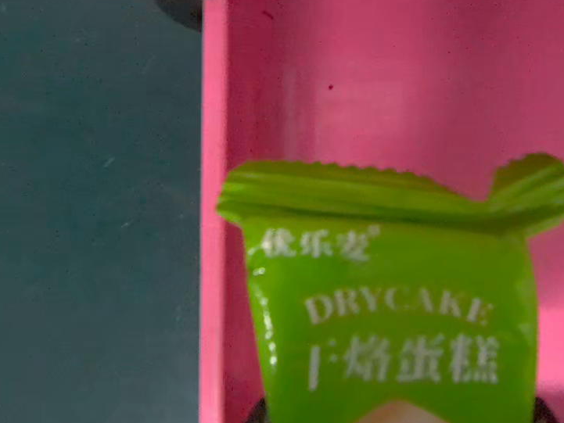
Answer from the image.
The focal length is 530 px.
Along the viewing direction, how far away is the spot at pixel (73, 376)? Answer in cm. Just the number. 18.6
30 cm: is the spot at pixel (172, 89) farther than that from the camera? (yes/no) no
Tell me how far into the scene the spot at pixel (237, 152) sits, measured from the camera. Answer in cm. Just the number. 11.9
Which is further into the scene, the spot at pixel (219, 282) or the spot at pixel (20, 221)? spot at pixel (20, 221)
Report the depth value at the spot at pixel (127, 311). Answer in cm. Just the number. 18.1
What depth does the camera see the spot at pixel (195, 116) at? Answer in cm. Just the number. 17.3
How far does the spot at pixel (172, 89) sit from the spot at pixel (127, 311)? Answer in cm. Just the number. 6.6
